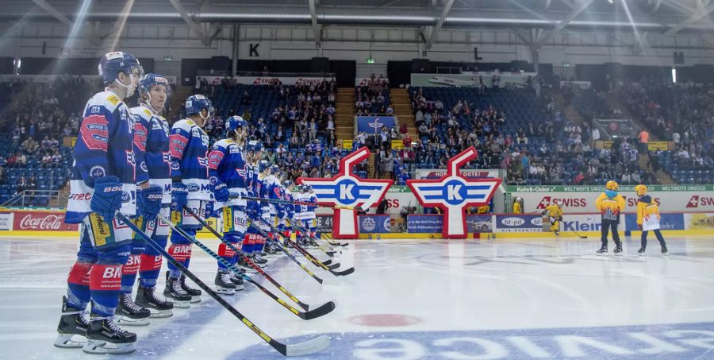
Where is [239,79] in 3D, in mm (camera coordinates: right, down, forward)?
(-8289, -7033, 31391)

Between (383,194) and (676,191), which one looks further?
(676,191)

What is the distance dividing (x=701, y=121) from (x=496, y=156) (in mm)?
16175

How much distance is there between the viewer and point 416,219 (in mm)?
18031

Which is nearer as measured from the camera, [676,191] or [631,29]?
[676,191]

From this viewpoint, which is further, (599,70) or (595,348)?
(599,70)

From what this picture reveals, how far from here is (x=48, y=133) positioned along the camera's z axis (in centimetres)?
2373

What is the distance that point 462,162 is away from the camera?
17.2 m

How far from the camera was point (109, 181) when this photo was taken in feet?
9.34

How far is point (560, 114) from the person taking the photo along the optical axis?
90.3 feet

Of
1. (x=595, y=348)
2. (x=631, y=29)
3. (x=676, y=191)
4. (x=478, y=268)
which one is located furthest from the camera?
(x=631, y=29)

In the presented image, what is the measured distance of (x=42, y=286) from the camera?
570 centimetres

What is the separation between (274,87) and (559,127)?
18112 millimetres

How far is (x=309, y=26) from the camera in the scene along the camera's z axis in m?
32.0

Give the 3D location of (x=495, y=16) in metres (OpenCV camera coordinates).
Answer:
(8.01, -9.46, 25.81)

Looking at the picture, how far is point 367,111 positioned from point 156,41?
17385mm

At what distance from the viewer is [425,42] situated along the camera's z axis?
32.2 meters

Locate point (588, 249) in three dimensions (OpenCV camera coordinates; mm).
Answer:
(6317, 1885, 12188)

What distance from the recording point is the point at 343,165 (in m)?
16.9

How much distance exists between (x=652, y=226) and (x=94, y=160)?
11987mm

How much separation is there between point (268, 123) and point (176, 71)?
11314 mm

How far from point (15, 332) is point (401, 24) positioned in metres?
25.5

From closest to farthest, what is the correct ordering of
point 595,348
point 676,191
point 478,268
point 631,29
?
point 595,348 → point 478,268 → point 676,191 → point 631,29
